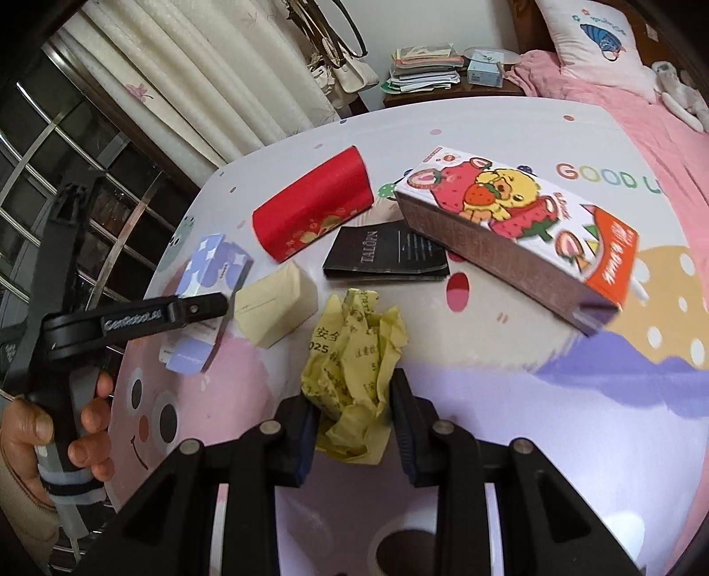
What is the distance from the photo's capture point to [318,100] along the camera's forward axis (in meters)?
0.57

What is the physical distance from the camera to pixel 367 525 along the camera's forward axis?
109mm

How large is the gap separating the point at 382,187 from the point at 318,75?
0.71 m

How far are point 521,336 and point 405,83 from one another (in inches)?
34.37

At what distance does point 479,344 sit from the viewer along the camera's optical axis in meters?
0.13

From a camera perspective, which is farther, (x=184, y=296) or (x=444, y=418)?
(x=184, y=296)

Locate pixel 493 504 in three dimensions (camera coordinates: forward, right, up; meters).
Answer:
(0.092, 0.067, -0.097)

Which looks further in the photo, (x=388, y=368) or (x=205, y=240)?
(x=205, y=240)

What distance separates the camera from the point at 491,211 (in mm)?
113

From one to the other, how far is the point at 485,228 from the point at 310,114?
0.68m

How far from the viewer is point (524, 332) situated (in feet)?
0.40

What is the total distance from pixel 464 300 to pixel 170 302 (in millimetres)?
166

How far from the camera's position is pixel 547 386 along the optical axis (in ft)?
0.34

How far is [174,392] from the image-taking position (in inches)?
8.54

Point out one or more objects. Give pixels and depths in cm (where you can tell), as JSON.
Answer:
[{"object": "crumpled yellow paper", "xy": [355, 350], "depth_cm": 9.8}, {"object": "beige box", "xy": [275, 306], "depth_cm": 16.9}, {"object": "barred window", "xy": [48, 127]}]

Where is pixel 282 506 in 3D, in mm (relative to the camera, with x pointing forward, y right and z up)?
(130, -46, -126)

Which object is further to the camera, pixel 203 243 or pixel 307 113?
pixel 307 113

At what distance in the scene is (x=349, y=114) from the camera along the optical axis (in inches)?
34.54
